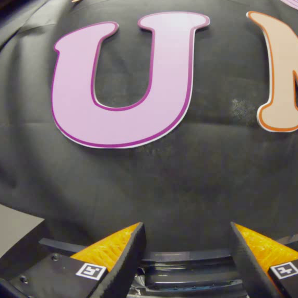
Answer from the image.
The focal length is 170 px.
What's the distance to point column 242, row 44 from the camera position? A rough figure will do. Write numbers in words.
nineteen centimetres
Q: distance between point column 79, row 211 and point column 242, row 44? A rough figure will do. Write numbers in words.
forty-two centimetres
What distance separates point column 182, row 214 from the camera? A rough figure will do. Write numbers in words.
twenty-five centimetres
